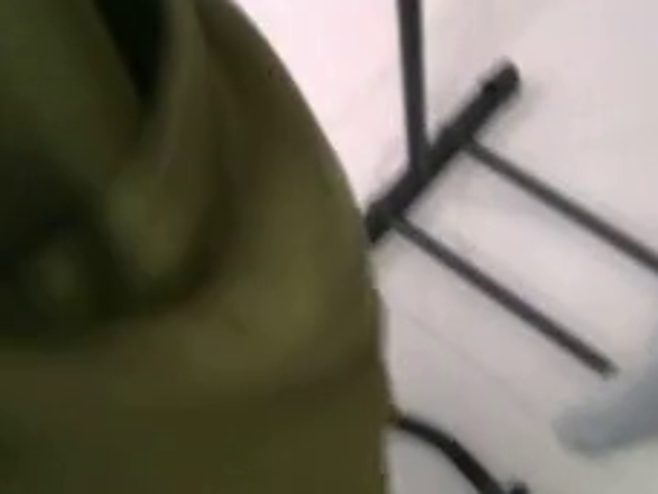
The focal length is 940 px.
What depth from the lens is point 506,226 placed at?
115.5 centimetres

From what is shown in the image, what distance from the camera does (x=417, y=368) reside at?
3.581 feet

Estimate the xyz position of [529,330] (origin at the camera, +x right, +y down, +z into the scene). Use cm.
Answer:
(22.6, 9.2, 109.4)

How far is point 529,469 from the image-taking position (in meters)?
1.034

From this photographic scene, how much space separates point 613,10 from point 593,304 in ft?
1.455

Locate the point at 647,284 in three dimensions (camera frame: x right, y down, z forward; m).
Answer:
(0.364, 0.040, 1.106)

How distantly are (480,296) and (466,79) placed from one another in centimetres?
31.7

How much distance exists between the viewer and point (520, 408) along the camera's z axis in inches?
41.79

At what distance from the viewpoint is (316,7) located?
1.336 metres

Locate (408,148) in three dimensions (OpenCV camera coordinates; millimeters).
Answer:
(93, -120, 1122)

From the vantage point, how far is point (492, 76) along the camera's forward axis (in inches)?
48.12

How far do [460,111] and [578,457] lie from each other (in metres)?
0.444

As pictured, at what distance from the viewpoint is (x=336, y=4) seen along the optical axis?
1332 millimetres

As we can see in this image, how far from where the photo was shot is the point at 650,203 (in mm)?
1157

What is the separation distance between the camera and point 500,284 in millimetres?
1122
